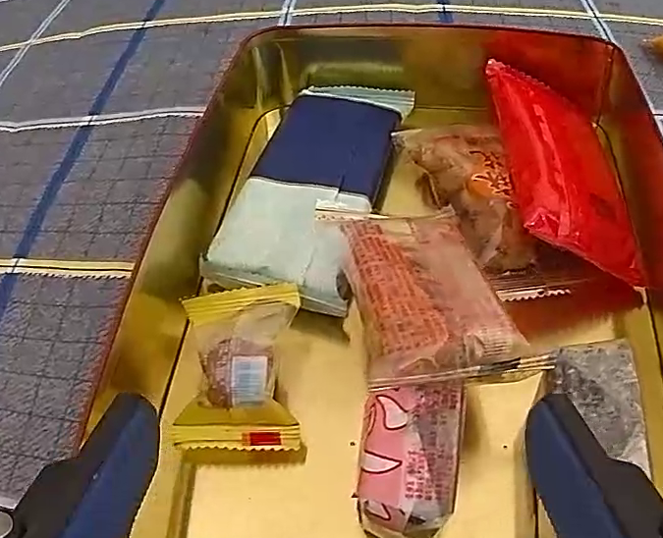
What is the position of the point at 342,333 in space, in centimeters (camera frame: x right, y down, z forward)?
(0.4, 2.4, 22.2)

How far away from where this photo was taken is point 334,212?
0.234 m

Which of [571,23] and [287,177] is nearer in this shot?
[287,177]

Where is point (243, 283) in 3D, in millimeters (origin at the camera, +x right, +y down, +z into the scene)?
(-33, 5, 221)

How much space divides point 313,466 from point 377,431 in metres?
0.040

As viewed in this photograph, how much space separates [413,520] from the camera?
0.478ft

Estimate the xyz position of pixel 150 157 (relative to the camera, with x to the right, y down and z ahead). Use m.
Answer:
(-0.092, -0.056, 0.294)

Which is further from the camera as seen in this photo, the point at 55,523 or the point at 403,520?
the point at 403,520

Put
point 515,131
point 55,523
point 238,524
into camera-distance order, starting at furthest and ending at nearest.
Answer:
point 515,131, point 238,524, point 55,523

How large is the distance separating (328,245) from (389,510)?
106mm

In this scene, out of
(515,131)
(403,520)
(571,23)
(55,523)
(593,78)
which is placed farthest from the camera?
(571,23)

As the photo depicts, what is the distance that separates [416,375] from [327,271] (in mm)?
68

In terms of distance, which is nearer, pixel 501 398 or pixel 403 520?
pixel 403 520

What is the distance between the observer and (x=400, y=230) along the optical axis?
207 millimetres

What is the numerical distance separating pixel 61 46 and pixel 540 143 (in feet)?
1.140

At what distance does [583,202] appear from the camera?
20.9cm

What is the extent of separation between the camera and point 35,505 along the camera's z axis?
0.076 metres

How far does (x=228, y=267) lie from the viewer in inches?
8.74

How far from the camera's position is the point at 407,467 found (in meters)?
0.153

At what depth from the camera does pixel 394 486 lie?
5.91 inches

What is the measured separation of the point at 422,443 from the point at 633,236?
130mm

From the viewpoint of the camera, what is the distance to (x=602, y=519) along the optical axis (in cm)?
7.7

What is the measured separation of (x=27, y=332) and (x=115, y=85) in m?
0.180
